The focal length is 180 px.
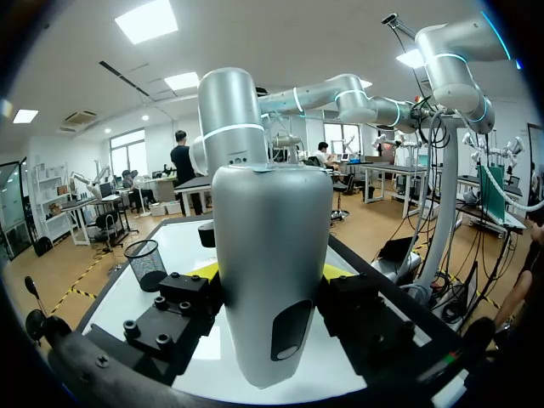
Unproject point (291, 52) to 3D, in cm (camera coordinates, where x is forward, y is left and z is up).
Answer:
(209.0, -31.8, 226.8)

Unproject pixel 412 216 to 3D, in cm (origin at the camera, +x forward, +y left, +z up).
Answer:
(228.3, -233.0, -29.4)

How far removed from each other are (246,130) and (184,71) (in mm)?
3172

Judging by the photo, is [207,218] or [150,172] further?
[150,172]

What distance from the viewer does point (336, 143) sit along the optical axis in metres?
5.090

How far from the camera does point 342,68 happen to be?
99.63 inches

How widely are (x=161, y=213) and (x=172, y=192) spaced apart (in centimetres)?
57.1

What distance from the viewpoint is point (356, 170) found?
4.245 metres

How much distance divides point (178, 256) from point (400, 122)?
95.6 centimetres

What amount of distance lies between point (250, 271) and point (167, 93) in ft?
13.683

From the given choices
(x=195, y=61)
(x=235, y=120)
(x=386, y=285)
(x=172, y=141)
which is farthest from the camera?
(x=172, y=141)

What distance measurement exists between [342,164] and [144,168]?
5.770 meters

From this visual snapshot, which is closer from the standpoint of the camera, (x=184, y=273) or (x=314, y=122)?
(x=184, y=273)

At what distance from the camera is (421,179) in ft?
8.174

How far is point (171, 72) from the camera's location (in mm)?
2084

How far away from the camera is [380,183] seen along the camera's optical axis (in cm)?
474.9

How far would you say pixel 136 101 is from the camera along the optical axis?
8.537 feet

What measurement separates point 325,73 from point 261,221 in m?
3.901

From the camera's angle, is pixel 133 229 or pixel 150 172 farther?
pixel 150 172

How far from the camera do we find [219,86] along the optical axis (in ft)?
0.753

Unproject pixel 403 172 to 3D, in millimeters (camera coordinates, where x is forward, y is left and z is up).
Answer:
(2148, -1979, 396)

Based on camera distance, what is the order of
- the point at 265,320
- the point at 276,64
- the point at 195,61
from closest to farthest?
the point at 265,320, the point at 195,61, the point at 276,64

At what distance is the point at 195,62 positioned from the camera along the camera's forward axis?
201.5 cm
